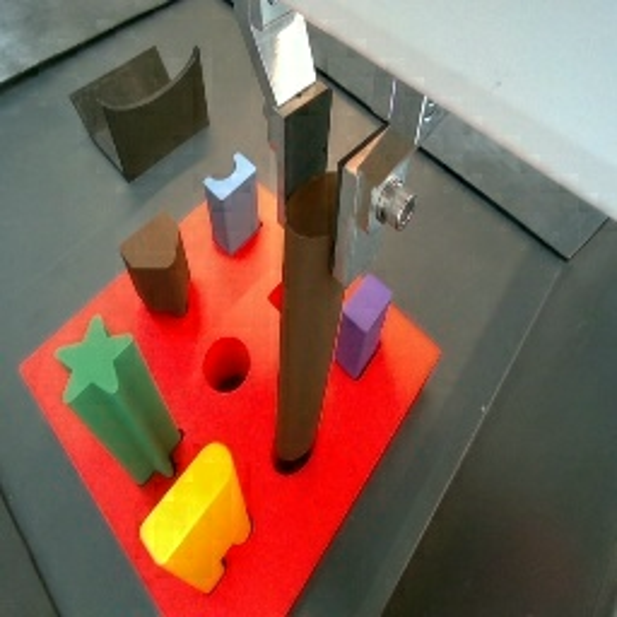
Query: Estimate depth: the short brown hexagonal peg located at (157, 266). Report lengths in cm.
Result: 26.0
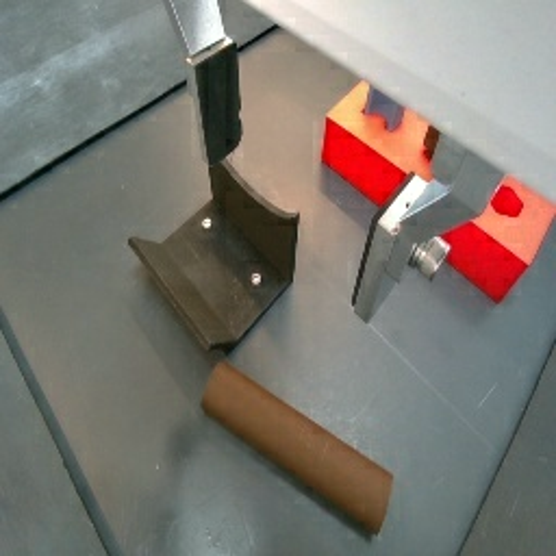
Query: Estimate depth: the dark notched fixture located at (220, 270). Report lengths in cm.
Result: 34.1
